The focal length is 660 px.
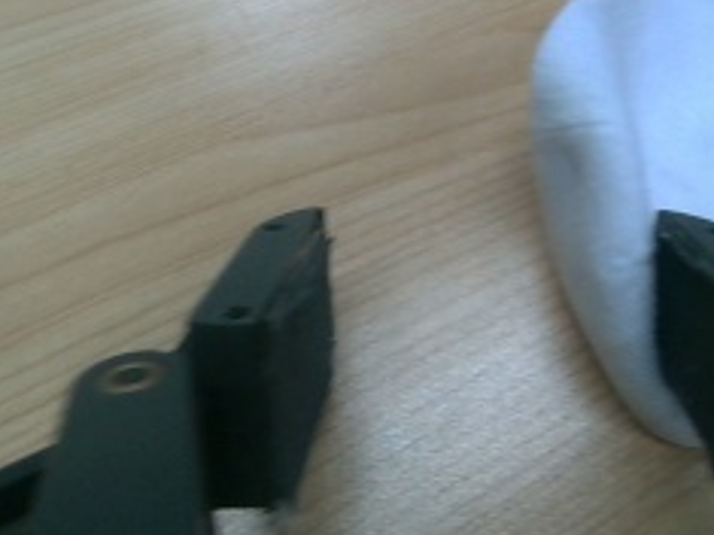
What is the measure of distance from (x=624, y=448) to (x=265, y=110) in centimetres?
9.1

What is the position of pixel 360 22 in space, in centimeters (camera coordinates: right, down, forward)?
(0.1, -5.2, 14.3)

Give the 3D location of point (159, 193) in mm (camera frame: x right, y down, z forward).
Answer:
(-35, -13, 126)

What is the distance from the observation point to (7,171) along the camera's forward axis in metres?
0.131

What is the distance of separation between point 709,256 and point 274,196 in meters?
0.076

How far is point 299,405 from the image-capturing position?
82mm

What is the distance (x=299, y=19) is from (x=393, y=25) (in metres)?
0.020

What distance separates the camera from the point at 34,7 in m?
0.152

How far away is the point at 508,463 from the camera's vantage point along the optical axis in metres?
0.098

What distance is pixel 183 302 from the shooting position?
0.115 meters

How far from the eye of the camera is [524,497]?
0.312ft

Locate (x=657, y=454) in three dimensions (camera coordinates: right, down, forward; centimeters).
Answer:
(4.6, 2.9, 9.6)

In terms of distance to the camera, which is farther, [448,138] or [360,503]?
[448,138]

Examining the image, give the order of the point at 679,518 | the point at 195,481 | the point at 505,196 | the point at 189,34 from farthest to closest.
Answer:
1. the point at 189,34
2. the point at 505,196
3. the point at 679,518
4. the point at 195,481

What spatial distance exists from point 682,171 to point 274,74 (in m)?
0.081

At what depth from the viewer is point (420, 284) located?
4.45 inches

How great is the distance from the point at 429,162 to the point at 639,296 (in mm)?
50

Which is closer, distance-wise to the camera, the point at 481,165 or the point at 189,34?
the point at 481,165

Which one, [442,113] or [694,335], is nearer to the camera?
[694,335]

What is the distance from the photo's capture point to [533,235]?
115 mm

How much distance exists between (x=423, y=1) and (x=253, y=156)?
5.3 cm

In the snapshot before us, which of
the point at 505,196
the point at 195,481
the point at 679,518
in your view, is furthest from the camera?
the point at 505,196

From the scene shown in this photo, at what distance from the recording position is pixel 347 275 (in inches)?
4.53
